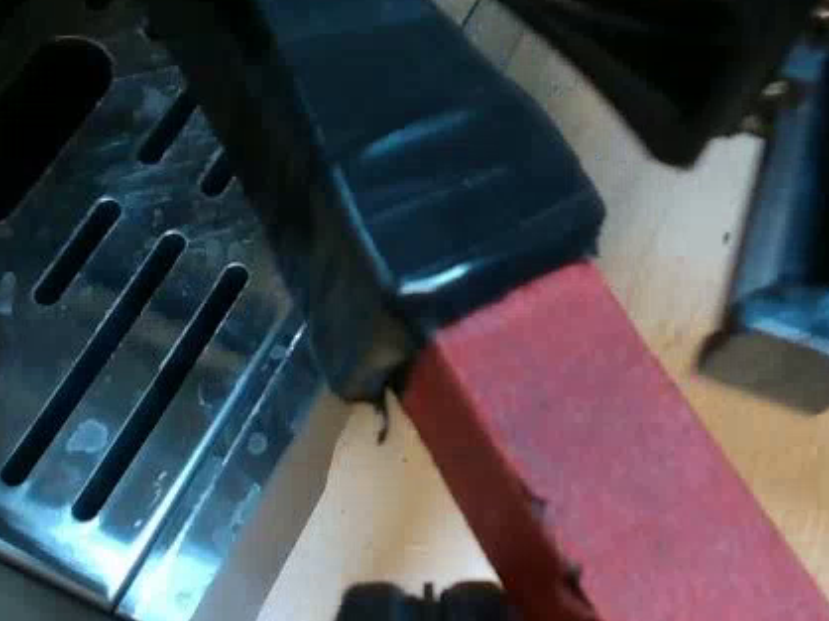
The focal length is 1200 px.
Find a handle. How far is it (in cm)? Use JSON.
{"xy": [532, 354], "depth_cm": 10.8}
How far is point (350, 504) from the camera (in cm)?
30.5
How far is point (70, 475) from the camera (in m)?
0.24
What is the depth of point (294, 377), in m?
0.26
